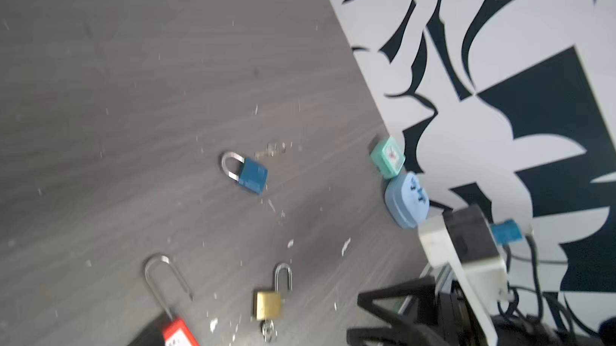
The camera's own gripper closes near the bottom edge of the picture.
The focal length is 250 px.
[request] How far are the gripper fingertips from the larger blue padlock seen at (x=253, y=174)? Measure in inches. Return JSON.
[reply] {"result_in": 10.0}
